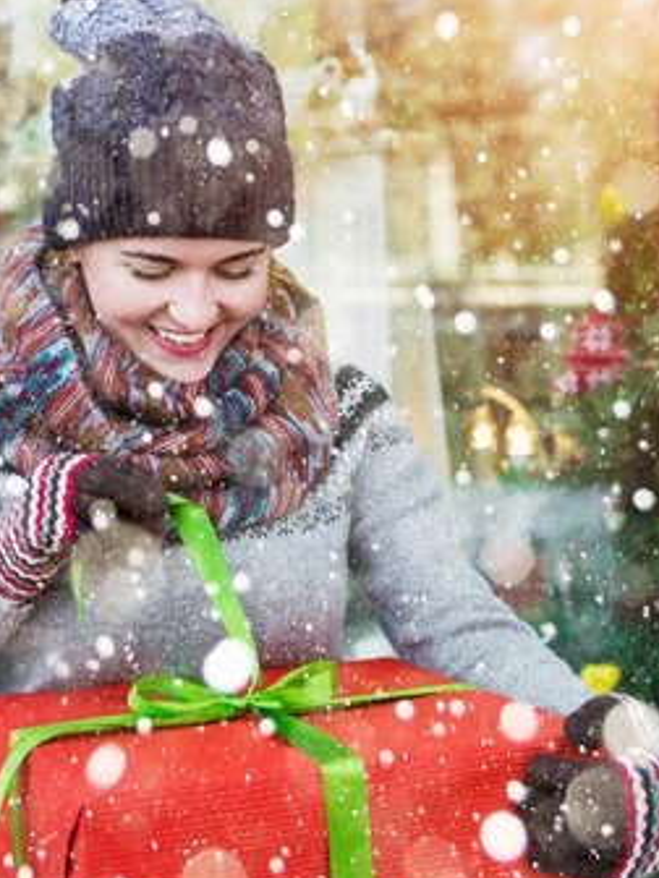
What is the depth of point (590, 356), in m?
2.344
